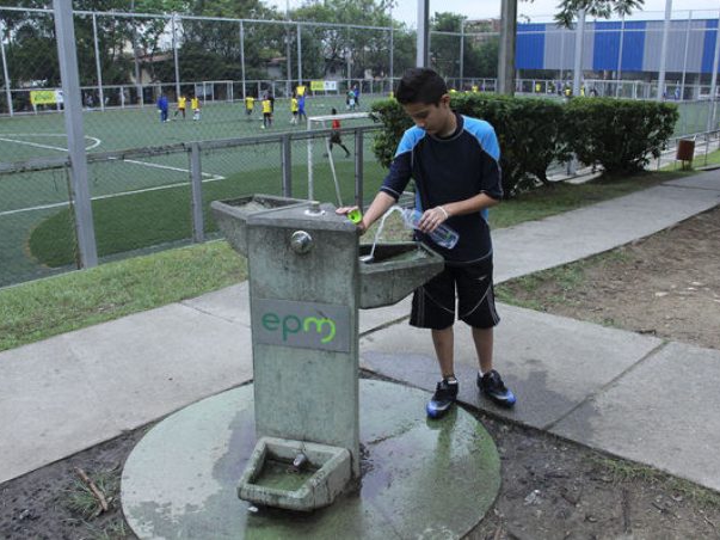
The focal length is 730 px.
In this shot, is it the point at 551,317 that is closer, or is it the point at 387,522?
the point at 387,522

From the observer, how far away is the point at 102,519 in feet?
9.62

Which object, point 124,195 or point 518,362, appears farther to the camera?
point 124,195

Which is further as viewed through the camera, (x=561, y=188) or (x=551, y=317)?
(x=561, y=188)

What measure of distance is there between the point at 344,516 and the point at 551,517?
0.82 metres

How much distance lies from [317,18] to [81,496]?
62212 millimetres

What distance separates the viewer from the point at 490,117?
9.69 m

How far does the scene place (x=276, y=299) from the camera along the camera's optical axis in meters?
2.86

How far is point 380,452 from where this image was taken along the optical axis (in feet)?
11.0

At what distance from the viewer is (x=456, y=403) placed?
3860mm

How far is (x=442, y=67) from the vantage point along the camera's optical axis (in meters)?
41.1

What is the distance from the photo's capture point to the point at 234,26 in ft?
88.9

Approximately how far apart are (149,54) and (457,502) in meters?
21.5

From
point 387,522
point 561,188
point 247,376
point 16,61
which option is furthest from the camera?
point 16,61

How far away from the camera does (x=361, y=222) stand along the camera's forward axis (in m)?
2.87

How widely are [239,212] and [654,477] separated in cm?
210

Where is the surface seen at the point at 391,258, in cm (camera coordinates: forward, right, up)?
(327, 14, 5)

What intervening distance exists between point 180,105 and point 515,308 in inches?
806

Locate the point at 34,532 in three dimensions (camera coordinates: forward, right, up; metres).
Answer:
(2.86, -1.27, -1.02)

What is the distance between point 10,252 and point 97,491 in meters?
6.67

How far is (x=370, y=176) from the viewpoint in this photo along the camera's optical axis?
46.0 feet

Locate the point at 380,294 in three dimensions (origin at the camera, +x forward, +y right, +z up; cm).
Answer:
(287, 8, -10)

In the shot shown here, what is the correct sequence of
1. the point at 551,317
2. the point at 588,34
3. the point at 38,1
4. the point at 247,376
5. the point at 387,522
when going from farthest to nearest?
the point at 588,34
the point at 38,1
the point at 551,317
the point at 247,376
the point at 387,522
